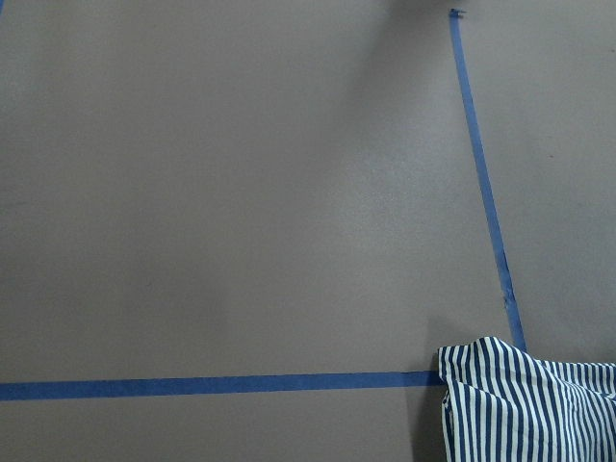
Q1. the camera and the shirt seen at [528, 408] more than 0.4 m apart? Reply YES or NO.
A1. NO.

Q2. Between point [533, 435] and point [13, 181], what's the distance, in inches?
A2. 15.7

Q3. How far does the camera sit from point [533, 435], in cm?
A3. 30.6

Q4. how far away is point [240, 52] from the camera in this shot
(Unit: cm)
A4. 38.2

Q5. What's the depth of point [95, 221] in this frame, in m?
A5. 0.308

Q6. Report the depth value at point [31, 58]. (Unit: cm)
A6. 34.3

